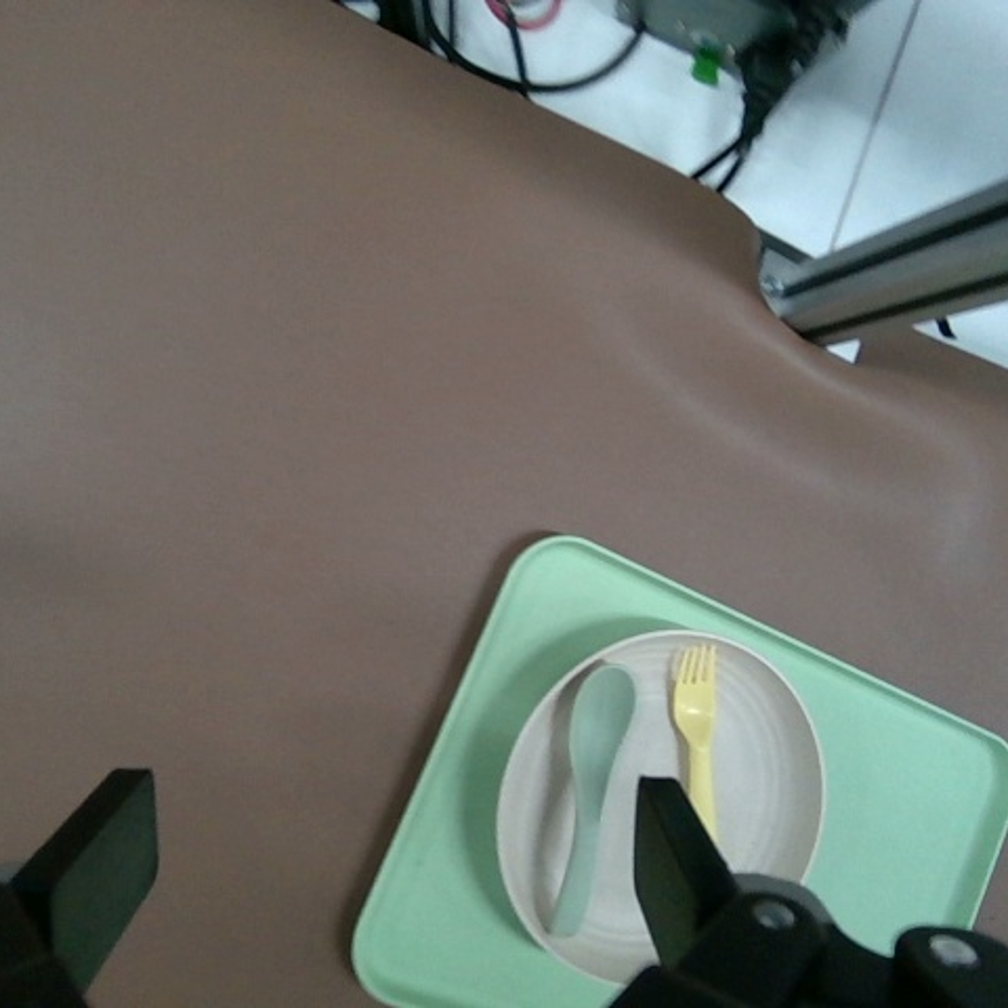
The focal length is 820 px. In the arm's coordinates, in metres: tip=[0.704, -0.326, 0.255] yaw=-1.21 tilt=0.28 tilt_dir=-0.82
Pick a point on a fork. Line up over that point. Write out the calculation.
Fork: pixel (696, 666)
Where the gripper would land: (296, 645)
Error right in the image ≈ 0.221 m
Error up in the image ≈ -0.023 m
Image right, in the arm's axes = (cos(yaw), sin(yaw)) = (cos(-1.21), sin(-1.21)) = (0.353, -0.936)
Image up, in the arm's axes = (-sin(yaw), cos(yaw)) = (0.936, 0.353)
Move = error right × image right + error up × image up = 0.221 × (0.353, -0.936) + (-0.023) × (0.936, 0.353) = (0.056, -0.215) m
Goal = tip + move = (0.704, -0.326) + (0.056, -0.215) = (0.760, -0.541) m
Length of the move = √(0.056² + (-0.215)²) = 0.222 m
Lined up already (within 0.02 m)? 0.222 ≥ 0.02, so no
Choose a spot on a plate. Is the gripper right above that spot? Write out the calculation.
Plate: pixel (765, 746)
Where the gripper would land: (296, 645)
Error right in the image ≈ 0.267 m
Error up in the image ≈ -0.073 m
Image right, in the arm's axes = (cos(yaw), sin(yaw)) = (cos(-1.21), sin(-1.21)) = (0.353, -0.936)
Image up, in the arm's axes = (-sin(yaw), cos(yaw)) = (0.936, 0.353)
Move = error right × image right + error up × image up = 0.267 × (0.353, -0.936) + (-0.073) × (0.936, 0.353) = (0.026, -0.276) m
Goal = tip + move = (0.704, -0.326) + (0.026, -0.276) = (0.730, -0.602) m
Length of the move = √(0.026² + (-0.276)²) = 0.277 m
Lined up (within 0.02 m)? 0.277 ≥ 0.02, so no
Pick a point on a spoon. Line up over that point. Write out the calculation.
Spoon: pixel (605, 698)
Where the gripper would land: (296, 645)
Error right in the image ≈ 0.165 m
Error up in the image ≈ -0.036 m
Image right, in the arm's axes = (cos(yaw), sin(yaw)) = (cos(-1.21), sin(-1.21)) = (0.353, -0.936)
Image up, in the arm's axes = (-sin(yaw), cos(yaw)) = (0.936, 0.353)
Move = error right × image right + error up × image up = 0.165 × (0.353, -0.936) + (-0.036) × (0.936, 0.353) = (0.025, -0.167) m
Goal = tip + move = (0.704, -0.326) + (0.025, -0.167) = (0.729, -0.493) m
Length of the move = √(0.025² + (-0.167)²) = 0.169 m
Lined up already (within 0.02 m)? 0.169 ≥ 0.02, so no
